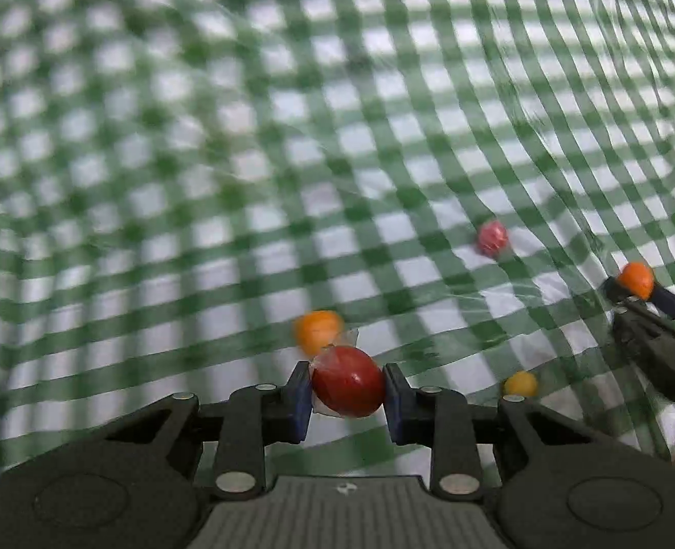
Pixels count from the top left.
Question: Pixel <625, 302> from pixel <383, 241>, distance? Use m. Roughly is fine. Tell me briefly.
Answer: Measured point to point, pixel <625, 302> and pixel <383, 241> are 0.23 meters apart.

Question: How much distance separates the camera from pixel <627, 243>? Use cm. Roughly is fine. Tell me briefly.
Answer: Pixel <627, 243> is at a depth of 33 centimeters.

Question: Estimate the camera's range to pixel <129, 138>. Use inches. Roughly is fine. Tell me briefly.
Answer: Seen from the camera, pixel <129, 138> lies at a depth of 14 inches.

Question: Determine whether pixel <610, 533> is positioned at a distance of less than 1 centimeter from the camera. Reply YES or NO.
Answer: NO

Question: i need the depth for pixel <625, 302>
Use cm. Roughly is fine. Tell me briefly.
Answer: Pixel <625, 302> sits 21 centimeters from the camera.

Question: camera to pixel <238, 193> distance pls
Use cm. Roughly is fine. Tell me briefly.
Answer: The distance between the lens and pixel <238, 193> is 39 centimeters.

